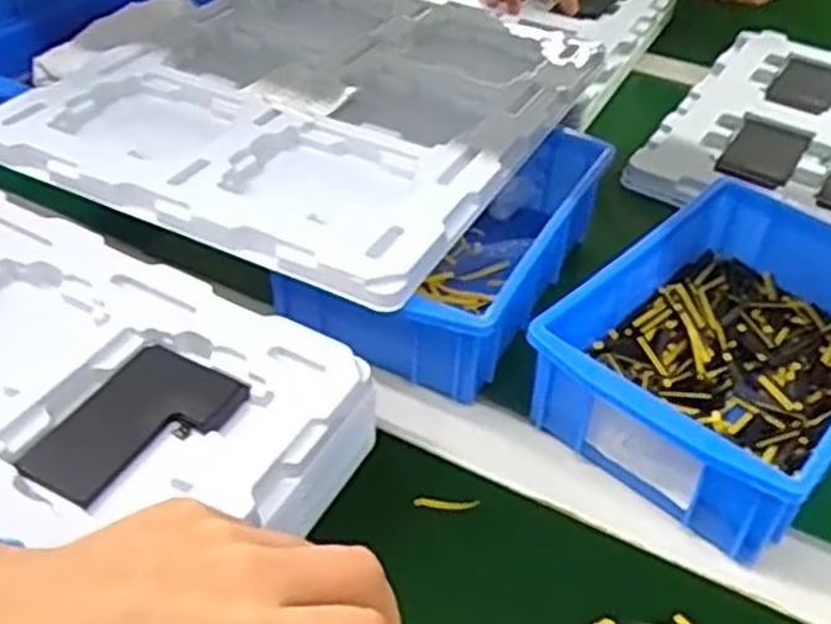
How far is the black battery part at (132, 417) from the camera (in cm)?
36.3
